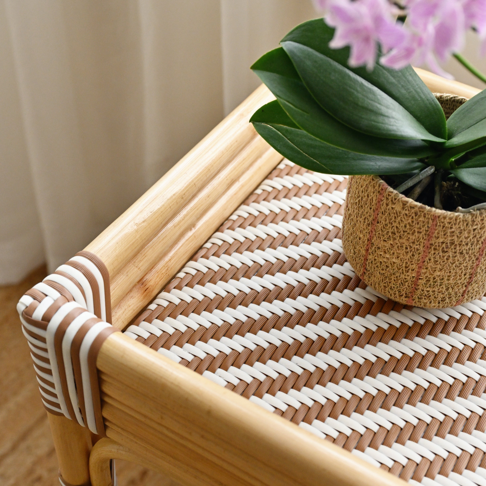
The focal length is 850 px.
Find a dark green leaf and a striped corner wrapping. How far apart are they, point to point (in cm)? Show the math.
Dark green leaf: pixel (320, 118), depth ~ 56.8 cm
Striped corner wrapping: pixel (69, 337), depth ~ 58.6 cm
Gap in the image plane ~ 22.6 cm
Depth gap = 58.6 - 56.8 = 1.8 cm
Distance = sqrt(gap in the image plane**2 + depth gap**2) = sqrt(22.6**2 + 1.8**2) = 22.7 cm
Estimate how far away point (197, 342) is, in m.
0.679
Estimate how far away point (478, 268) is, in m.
0.639
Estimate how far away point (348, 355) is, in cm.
66.9
